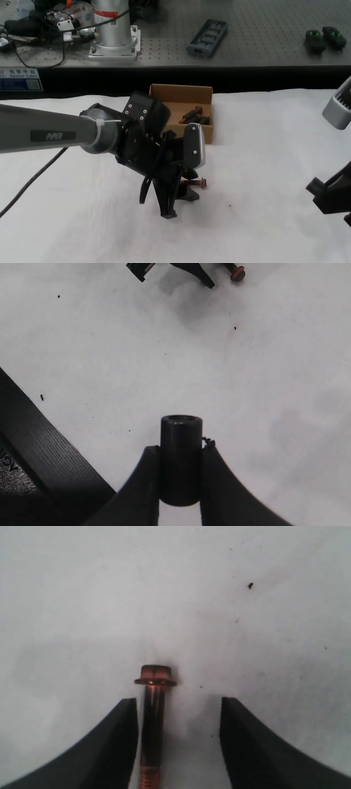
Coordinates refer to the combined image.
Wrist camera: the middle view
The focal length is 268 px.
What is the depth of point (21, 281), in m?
0.371
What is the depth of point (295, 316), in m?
0.347
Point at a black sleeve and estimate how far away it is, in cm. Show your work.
Pixel: (181, 433)
Edges: (179, 506), (181, 415)
Span in pixels = sqrt((181 - 179)^2 + (506 - 415)^2) = 91 px
Real span: about 3.5 cm
Depth = focal length * real span / span in pixels = 268 * 3.5 / 91 = 10.3 cm
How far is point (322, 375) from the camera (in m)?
0.336
